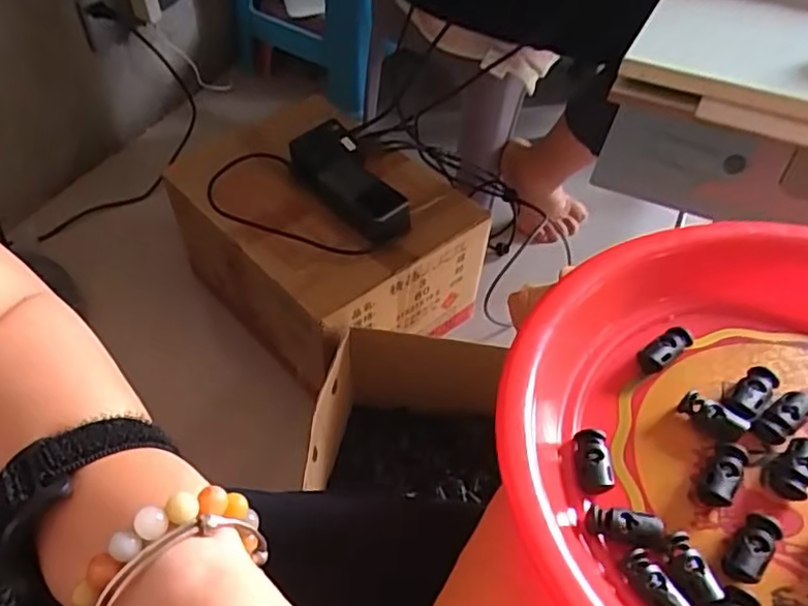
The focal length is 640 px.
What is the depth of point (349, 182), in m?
0.825
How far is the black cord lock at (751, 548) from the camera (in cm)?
25.3
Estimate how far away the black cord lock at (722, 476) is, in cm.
27.0
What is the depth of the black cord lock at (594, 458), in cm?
28.0
